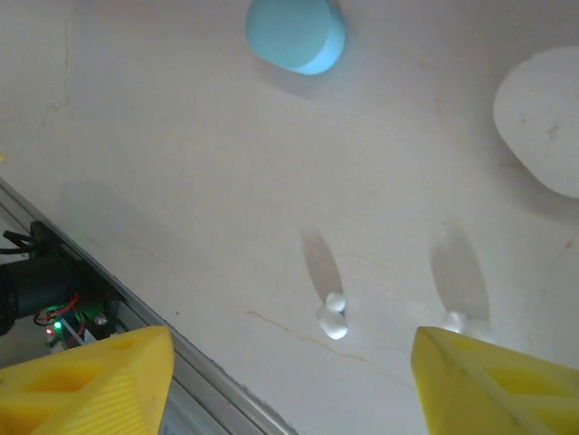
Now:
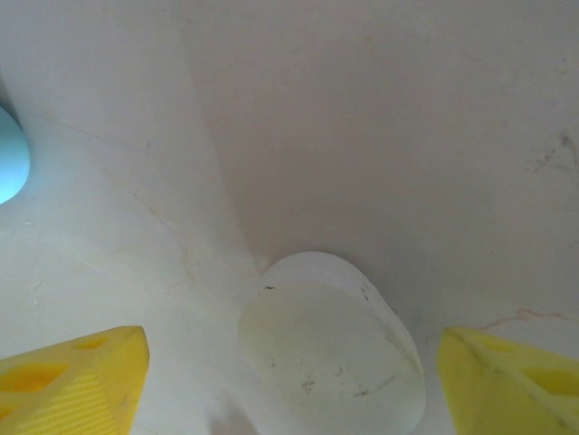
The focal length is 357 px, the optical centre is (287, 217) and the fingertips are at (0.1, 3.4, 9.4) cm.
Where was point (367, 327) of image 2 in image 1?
out of view
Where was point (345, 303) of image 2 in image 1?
out of view
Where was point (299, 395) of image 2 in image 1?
[544, 144]
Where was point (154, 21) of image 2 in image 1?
out of view
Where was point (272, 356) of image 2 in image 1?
[522, 112]
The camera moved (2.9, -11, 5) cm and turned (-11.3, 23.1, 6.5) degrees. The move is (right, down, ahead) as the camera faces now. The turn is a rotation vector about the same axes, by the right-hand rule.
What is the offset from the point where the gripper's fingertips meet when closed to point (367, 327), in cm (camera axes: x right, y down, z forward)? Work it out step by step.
In image 1: out of view, so can't triangulate
Depth by eye ~ 8.9 cm
Right of the camera = (x - centre x) * depth / focal length = (367 - 287) * 8.9 / 357 = 2.0 cm
Down from the camera = (y - centre y) * depth / focal length = (327 - 217) * 8.9 / 357 = 2.7 cm
Offset = (right, down, depth) - fingertips = (2.0, 2.7, 8.9) - (0.1, 3.4, 9.4) = (1.9, -0.7, -0.5) cm
Between the fingers? yes
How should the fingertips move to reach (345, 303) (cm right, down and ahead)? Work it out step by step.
In image 1: out of view, so can't triangulate
Depth by eye ~ 8.8 cm
Right of the camera = (x - centre x) * depth / focal length = (345 - 287) * 8.8 / 357 = 1.4 cm
Down from the camera = (y - centre y) * depth / focal length = (303 - 217) * 8.8 / 357 = 2.1 cm
Offset = (right, down, depth) - fingertips = (1.4, 2.1, 8.8) - (0.1, 3.4, 9.4) = (1.3, -1.3, -0.6) cm
Between the fingers? maybe
